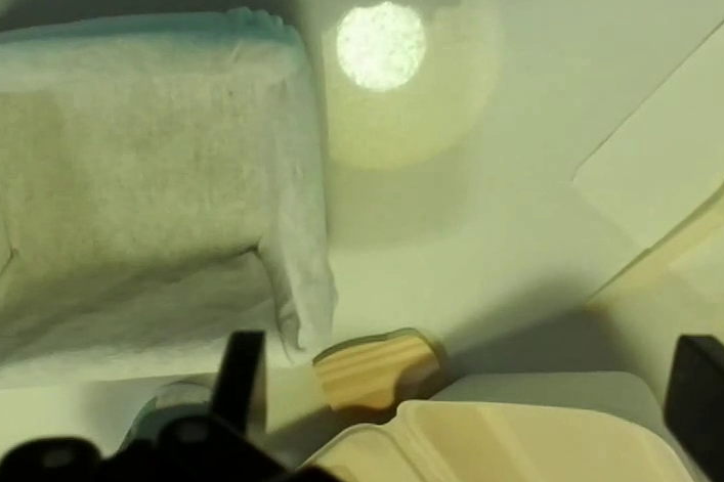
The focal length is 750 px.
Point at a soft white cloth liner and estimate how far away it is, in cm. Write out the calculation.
Location: (85, 157)
Edges: (64, 25), (94, 378)
Apparent size = sqrt((94 - 64)**2 + (378 - 25)**2) = 354 px
Actual size ~ 14.5 cm
Depth = focal length * actual size / apparent size = 750 * 14.5 / 354 = 30.7 cm
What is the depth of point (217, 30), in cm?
26.6
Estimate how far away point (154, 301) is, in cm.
34.4
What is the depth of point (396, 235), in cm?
38.8
